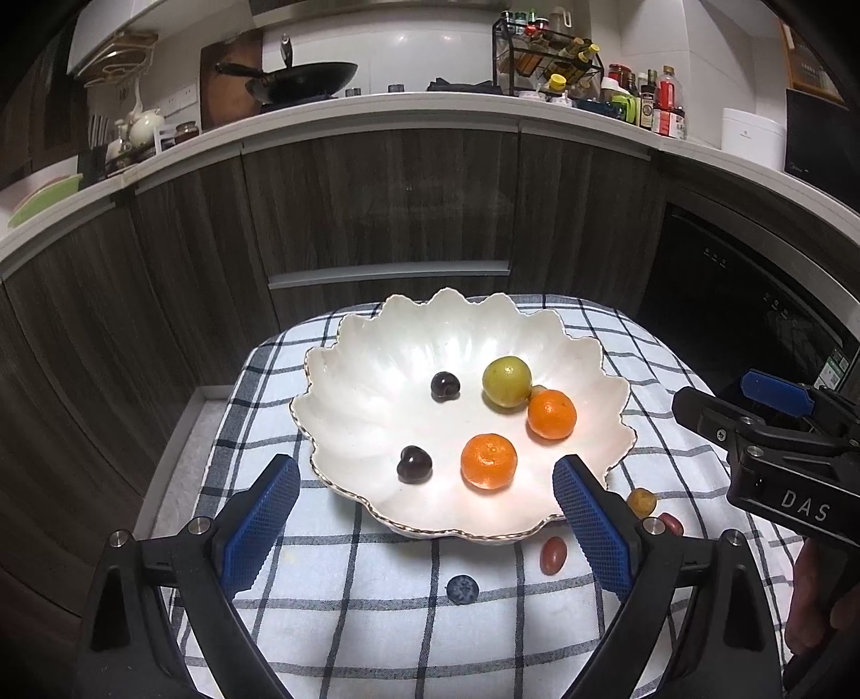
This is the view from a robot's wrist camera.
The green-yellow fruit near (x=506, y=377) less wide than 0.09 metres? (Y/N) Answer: Y
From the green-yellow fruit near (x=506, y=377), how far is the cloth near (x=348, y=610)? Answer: 0.236 metres
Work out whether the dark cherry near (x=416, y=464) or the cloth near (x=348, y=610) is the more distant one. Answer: the dark cherry
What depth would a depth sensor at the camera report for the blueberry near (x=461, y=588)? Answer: 0.184 metres
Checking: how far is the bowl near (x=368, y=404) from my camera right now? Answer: 0.322 metres
